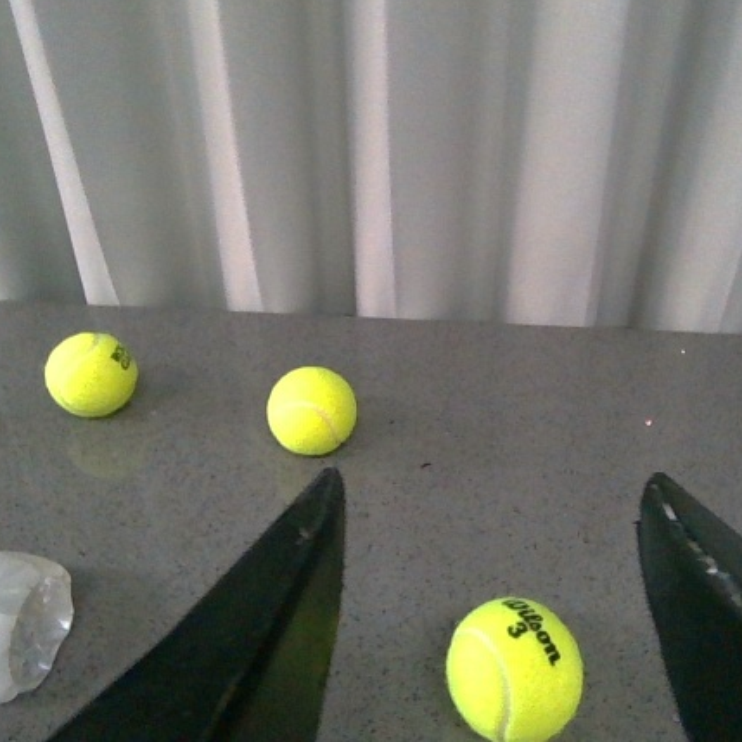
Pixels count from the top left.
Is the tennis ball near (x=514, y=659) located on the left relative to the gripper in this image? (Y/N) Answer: N
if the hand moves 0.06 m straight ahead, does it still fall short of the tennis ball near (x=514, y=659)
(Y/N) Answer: Y
